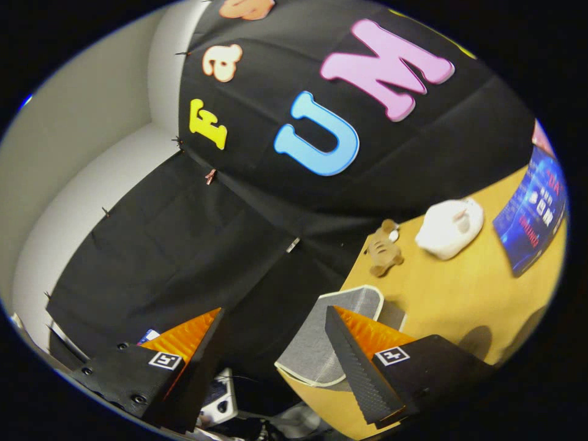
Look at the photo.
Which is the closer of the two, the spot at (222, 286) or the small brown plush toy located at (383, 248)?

the small brown plush toy located at (383, 248)

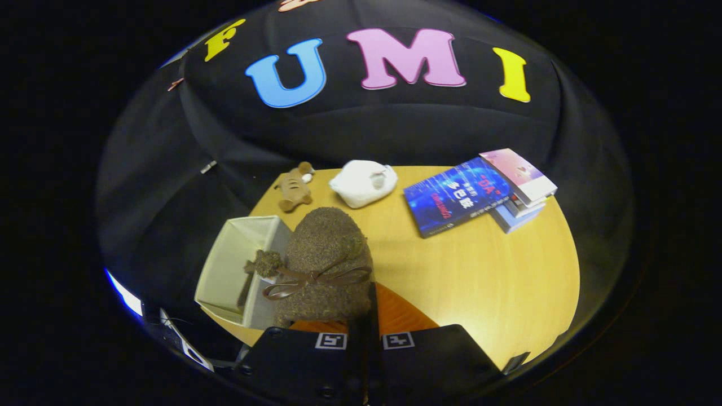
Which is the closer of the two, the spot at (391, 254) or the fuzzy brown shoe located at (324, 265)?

the fuzzy brown shoe located at (324, 265)

